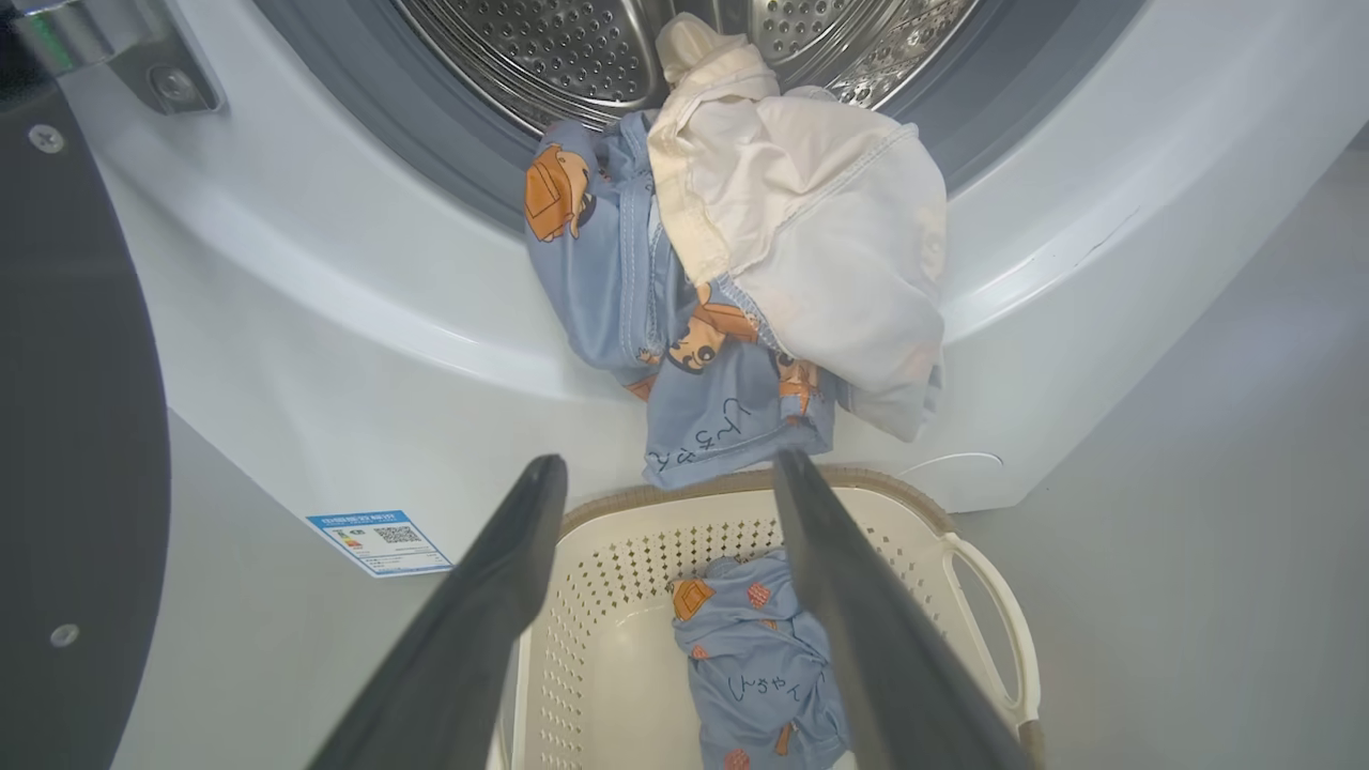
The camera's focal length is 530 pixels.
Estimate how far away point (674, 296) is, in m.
0.23
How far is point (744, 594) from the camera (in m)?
0.40
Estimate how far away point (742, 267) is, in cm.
21.7
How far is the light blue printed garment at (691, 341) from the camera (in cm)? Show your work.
Actual size ≈ 19.3 cm
Opposite edges: (568, 123), (759, 461)
Apparent size = √((759 - 568)² + (461 - 123)²) = 388 px
Depth = focal length · actual size / apparent size = 530 · 19.3 / 388 = 26.4 cm
